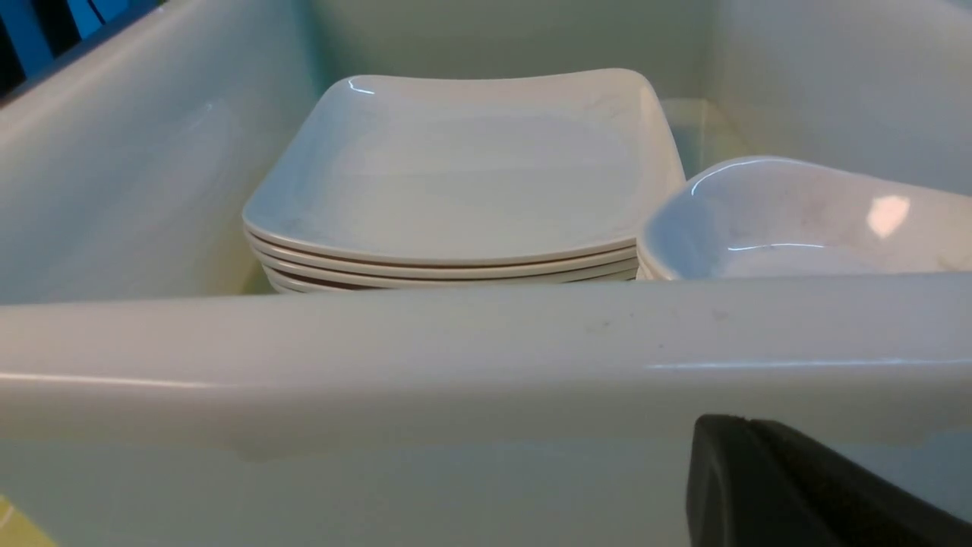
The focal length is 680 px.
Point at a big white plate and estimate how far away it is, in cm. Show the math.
Location: (437, 172)
Endpoints: (268, 175), (680, 164)
Span in pixels = √((680 − 268)² + (175 − 164)²) = 412 px
True span ≈ 23.0 cm
Distance = focal length × true span ÷ span in pixels = 680 × 23.0 ÷ 412 = 38.0 cm
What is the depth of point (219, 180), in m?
0.374
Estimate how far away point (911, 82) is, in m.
0.296
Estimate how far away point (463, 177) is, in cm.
40.5
